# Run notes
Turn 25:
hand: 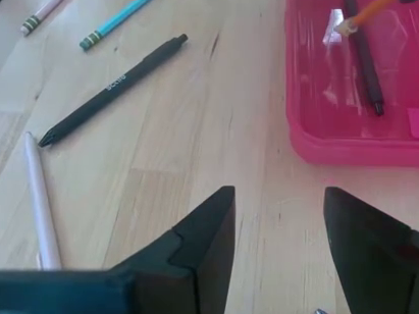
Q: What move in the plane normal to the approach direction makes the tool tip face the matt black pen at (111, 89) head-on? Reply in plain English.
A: 119 mm to the left and 10 mm up in the tool frame.
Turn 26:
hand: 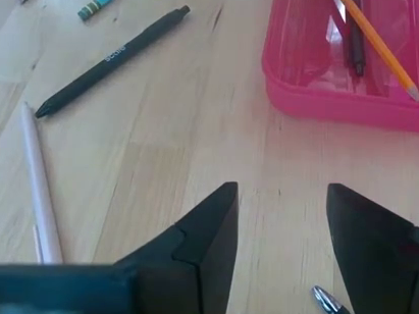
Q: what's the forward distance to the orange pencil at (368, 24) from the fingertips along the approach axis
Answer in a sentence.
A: It's 173 mm.
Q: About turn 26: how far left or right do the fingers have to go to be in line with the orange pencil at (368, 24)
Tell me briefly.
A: Should be 79 mm to the right.
